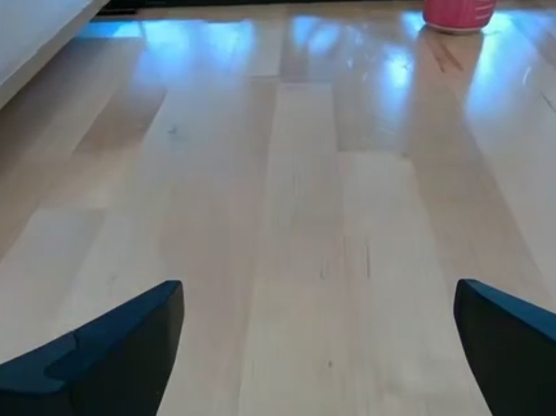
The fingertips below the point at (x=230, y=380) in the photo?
no
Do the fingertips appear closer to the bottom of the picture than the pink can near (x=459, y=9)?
yes
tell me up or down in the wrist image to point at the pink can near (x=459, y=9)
up
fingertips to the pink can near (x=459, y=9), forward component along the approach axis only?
approx. 13.1 inches
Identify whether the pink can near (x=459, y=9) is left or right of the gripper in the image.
right
